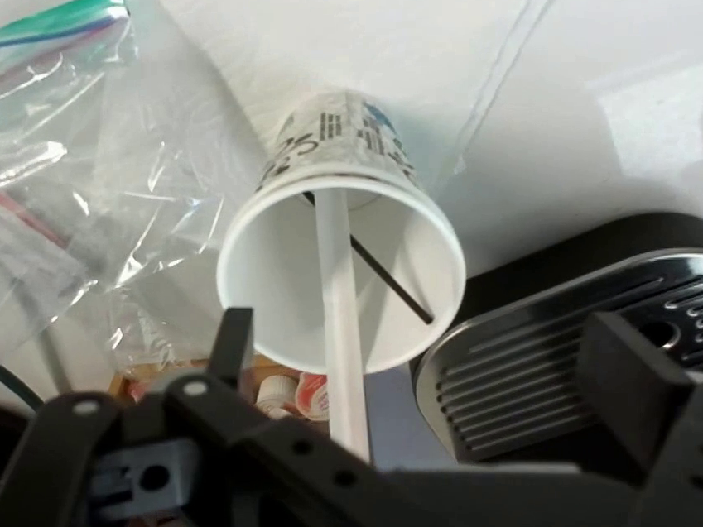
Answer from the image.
Depth-wise, which is further back, the spot at pixel column 206, row 321 or the spot at pixel column 427, row 208?
1. the spot at pixel column 206, row 321
2. the spot at pixel column 427, row 208
1
Depth-wise, which is further back, the spot at pixel column 556, row 245 or the spot at pixel column 560, row 29?
1. the spot at pixel column 560, row 29
2. the spot at pixel column 556, row 245
2
So how far away from us is the spot at pixel column 76, row 316 in this picture?
1. 726 mm
2. 387 mm
2
Tell me how far into the scene the spot at pixel column 539, row 423 sits, measured from the camera.
1. 388 mm
2. 222 mm
1
Work out how far the spot at pixel column 540, row 184 is from the camera's viewpoint.
1. 340 mm
2. 177 mm
1
What's the distance between the spot at pixel column 206, row 321 and the spot at pixel column 540, row 184?
1. 117 mm
2. 220 mm
2
